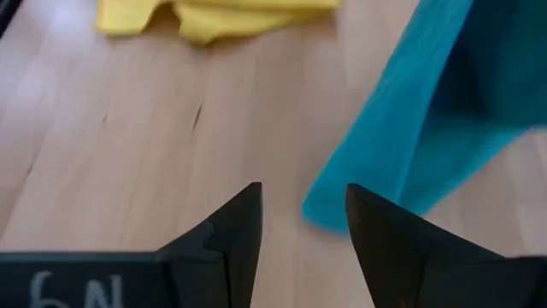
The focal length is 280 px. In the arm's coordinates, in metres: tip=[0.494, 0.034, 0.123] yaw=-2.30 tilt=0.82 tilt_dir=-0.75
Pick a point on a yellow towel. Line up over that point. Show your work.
Yellow towel: at (214, 16)
Going straight down, the gripper lands at: (281, 248)
Offset right in the picture: about -0.072 m
Offset up in the picture: about 0.236 m
Picture right, in the arm's axes = (cos(yaw), sin(yaw)) = (cos(-2.30), sin(-2.30)) = (-0.666, -0.746)
Picture up, in the arm's axes = (-sin(yaw), cos(yaw)) = (0.746, -0.666)
Move = offset right * picture right + offset up * picture up = -0.072 * (-0.666, -0.746) + 0.236 * (0.746, -0.666) = (0.224, -0.103) m
Target = tip + move = (0.494, 0.034) + (0.224, -0.103) = (0.718, -0.069) m
Distance to move = sqrt(0.224^2 + (-0.103)^2) = 0.247 m
Lined up before moving (within 0.02 m)? 0.247 >= 0.02, so no
